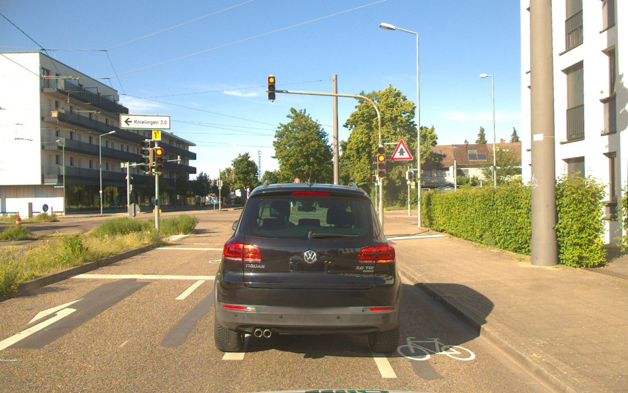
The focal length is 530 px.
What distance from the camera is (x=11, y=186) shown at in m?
56.9

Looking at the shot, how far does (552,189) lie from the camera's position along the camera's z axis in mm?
10709

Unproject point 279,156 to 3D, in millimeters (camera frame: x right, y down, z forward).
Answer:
(-4994, -4512, 67198)

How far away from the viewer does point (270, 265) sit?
473cm

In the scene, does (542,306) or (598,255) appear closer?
(542,306)

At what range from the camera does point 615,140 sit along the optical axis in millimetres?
14814

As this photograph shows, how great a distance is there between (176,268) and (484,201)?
8.81 metres

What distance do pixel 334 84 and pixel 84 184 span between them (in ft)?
104

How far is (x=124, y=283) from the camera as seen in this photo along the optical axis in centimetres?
924

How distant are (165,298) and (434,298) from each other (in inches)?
164

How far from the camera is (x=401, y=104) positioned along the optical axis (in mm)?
50554

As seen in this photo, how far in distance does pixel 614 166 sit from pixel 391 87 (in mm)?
37059

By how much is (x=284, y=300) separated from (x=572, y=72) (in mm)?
16197

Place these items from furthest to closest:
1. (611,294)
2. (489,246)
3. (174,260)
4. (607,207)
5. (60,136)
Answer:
(60,136) > (489,246) > (174,260) > (607,207) > (611,294)

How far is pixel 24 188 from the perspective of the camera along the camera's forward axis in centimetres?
5739

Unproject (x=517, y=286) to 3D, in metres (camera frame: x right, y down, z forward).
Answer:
(3.18, 1.42, 8.48)

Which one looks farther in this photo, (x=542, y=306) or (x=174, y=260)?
(x=174, y=260)

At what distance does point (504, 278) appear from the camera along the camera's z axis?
9229mm

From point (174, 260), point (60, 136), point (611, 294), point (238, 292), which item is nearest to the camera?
point (238, 292)

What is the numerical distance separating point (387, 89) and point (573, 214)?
4278 cm

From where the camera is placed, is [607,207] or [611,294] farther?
[607,207]

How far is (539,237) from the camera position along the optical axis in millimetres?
10822

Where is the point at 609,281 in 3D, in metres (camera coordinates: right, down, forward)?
(4.76, 1.38, 8.66)
